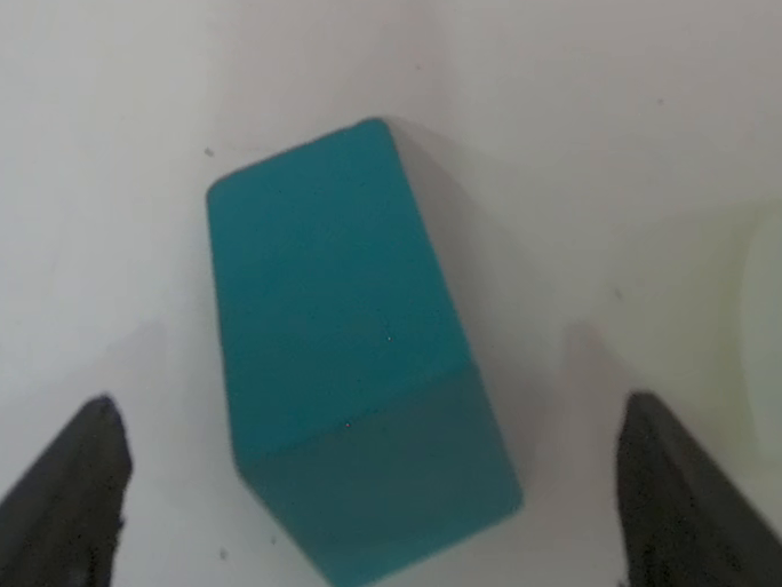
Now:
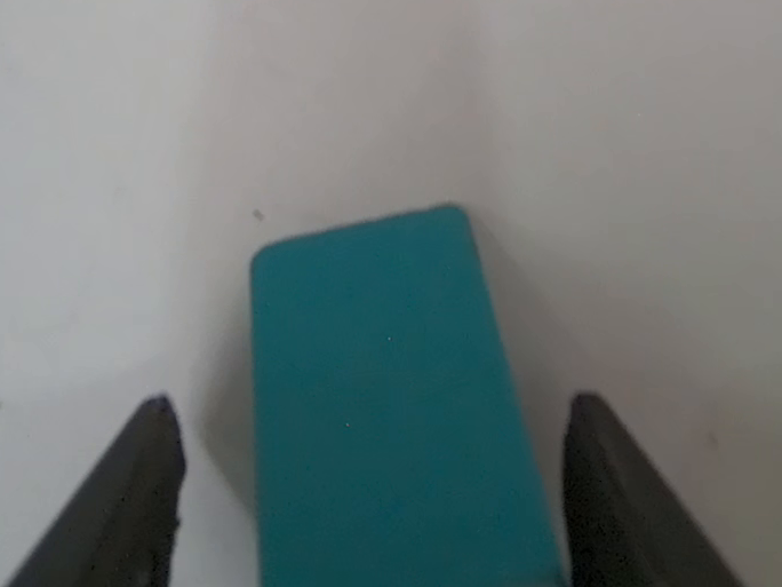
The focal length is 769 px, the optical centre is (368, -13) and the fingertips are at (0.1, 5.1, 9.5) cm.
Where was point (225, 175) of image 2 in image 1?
[179, 123]
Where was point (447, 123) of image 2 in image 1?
[371, 58]
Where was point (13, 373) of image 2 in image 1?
[5, 319]
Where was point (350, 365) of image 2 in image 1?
[294, 246]
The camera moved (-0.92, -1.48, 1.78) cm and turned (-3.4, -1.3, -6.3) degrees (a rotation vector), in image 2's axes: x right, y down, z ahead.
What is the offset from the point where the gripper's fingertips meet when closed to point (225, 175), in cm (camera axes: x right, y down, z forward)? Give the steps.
Same point in image 1: (179, 123)
Lens distortion: small
Without the rotation = (179, 123) rotated by (3.4, 1.3, 6.3) degrees = (188, 56)
Shift in y = 56 - 175 = -119 px
Pixels from centre = 56 - (-13) = 69 px
Depth = (focal length × move down - pixels from centre × move ahead) / shift = (769 × (-1.48) - 69 × 1.78) / (-119) = (-1138.12 - 122.82) / (-119) = -1260.94 / (-119) = 10.6 cm
Right of the camera ≈ -2.0 cm
Down from the camera ≈ 2.4 cm
From the fingertips = (right, down, depth) - fingertips = (-2.0, 2.4, 10.6) - (0.1, 5.1, 9.5) = (-2.1, -2.7, 1.1) cm
Between the fingers? no
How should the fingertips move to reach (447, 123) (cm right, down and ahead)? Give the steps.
Same point in image 1: (371, 58)
Lens distortion: small
Without the rotation = (371, 58) rotated by (3.4, 1.3, 6.3) degrees = (383, 13)
Shift in y = 13 - 123 = -110 px
Pixels from centre = 13 - (-13) = 26 px
Depth = (focal length × move down - pixels from centre × move ahead) / shift = (769 × (-1.48) - 26 × 1.78) / (-110) = (-1138.12 - 46.28) / (-110) = -1184.4 / (-110) = 10.8 cm
Right of the camera = (x - centre x) × depth / focal length = (447 - 368) × 10.8 / 769 = 1.1 cm
Down from the camera = (y - centre y) × depth / focal length = (123 - (-13)) × 10.8 / 769 = 1.9 cm
From the fingertips = (right, down, depth) - fingertips = (1.1, 1.9, 10.8) - (0.1, 5.1, 9.5) = (1.0, -3.2, 1.3) cm
Between the fingers? no
